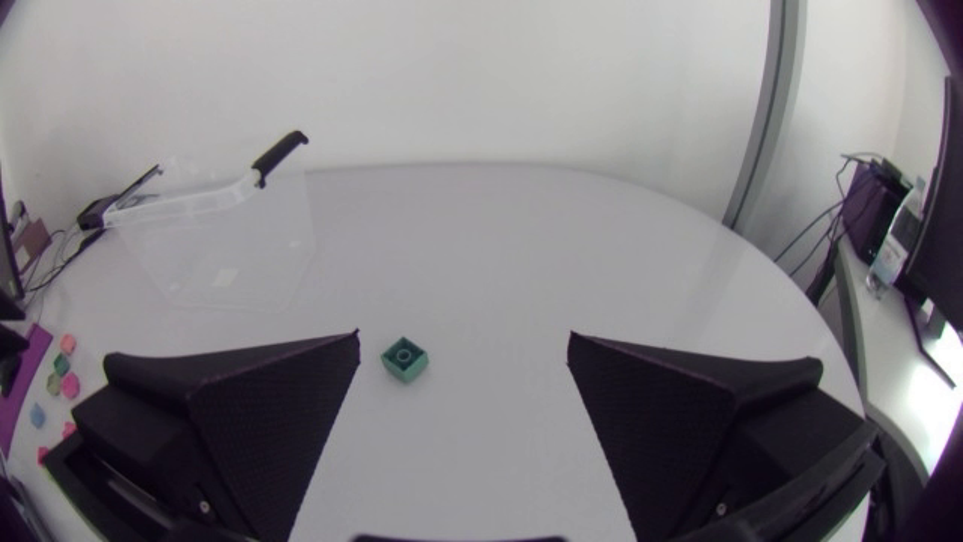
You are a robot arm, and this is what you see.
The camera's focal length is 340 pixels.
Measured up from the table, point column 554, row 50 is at 24.0 centimetres.
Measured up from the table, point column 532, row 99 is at 13.7 centimetres.
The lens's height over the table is 28.3 centimetres.
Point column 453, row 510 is 0.0 centimetres above the table.
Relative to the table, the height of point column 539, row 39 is 26.0 centimetres.
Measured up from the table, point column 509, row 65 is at 20.4 centimetres.
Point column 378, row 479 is 0.0 centimetres above the table.
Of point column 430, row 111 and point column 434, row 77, point column 430, row 111 is lower.
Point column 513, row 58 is 22.0 centimetres above the table.
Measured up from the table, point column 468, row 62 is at 21.1 centimetres.
